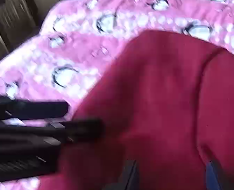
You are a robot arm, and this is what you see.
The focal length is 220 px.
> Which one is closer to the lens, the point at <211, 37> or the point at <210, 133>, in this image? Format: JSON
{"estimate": "point at <210, 133>"}
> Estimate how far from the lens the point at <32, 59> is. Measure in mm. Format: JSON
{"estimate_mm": 424}
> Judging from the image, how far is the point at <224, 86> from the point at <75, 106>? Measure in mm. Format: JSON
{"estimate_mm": 209}
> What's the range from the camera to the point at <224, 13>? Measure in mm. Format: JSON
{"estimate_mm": 289}
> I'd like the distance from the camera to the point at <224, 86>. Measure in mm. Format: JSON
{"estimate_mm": 158}
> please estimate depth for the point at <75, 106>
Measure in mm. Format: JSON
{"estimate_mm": 306}
